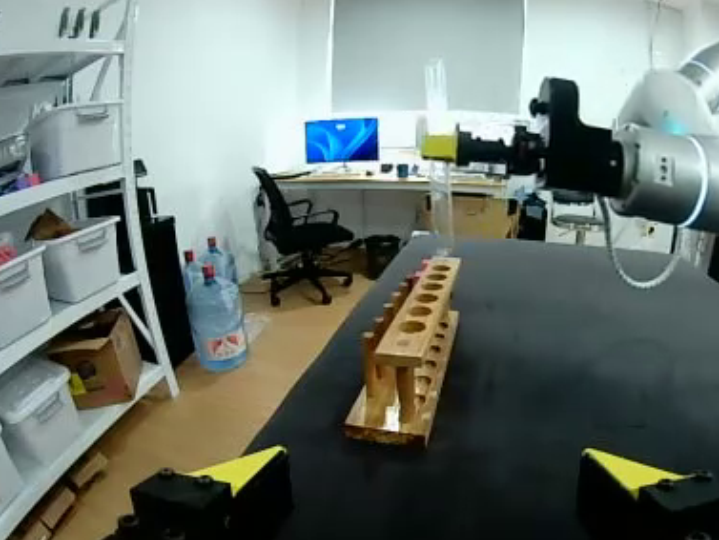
Which is more close to camera, the surface at (275,357) or the surface at (117,428)? surface at (117,428)
Which is more close to camera, the surface at (338,117) or the surface at (472,243)? surface at (472,243)
Which is more close to camera, the surface at (534,258) or the surface at (302,52)? surface at (534,258)
What distance is the surface at (472,222) from the camera at (m)? Number only. 1.99
